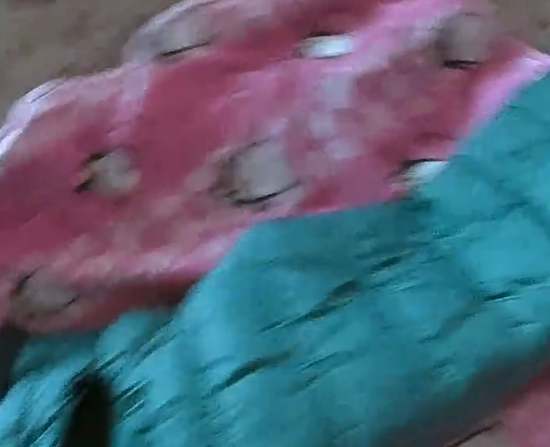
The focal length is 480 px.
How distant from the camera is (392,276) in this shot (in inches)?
9.14

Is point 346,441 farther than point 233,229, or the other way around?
point 233,229

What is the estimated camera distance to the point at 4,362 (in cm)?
32.2

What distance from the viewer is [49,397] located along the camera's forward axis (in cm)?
24.8

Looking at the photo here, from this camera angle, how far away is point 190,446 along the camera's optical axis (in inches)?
6.84

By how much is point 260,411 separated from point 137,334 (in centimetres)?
15.5

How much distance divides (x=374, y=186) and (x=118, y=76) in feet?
0.707

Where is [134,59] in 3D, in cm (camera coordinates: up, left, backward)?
(13.4, 11.2, -35.9)

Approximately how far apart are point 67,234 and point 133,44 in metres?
0.162

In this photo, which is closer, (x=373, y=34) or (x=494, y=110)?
(x=494, y=110)

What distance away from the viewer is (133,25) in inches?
15.03

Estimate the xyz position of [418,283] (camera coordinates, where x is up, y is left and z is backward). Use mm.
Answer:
(-28, -68, -223)

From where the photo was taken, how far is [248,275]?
9.68 inches

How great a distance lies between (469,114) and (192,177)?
0.669ft

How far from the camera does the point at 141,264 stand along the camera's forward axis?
344mm

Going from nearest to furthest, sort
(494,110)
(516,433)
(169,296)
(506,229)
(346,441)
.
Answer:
1. (346,441)
2. (516,433)
3. (506,229)
4. (494,110)
5. (169,296)

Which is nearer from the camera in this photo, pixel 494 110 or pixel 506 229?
pixel 506 229

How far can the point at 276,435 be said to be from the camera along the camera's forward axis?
16.9 cm

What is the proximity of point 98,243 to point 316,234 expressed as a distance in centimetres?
17.7

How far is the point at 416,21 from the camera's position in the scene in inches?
13.06

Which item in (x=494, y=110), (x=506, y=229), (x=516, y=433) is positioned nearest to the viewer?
(x=516, y=433)

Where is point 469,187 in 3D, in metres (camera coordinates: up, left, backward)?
(0.025, -0.113, -0.270)

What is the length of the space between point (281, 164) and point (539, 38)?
0.901ft
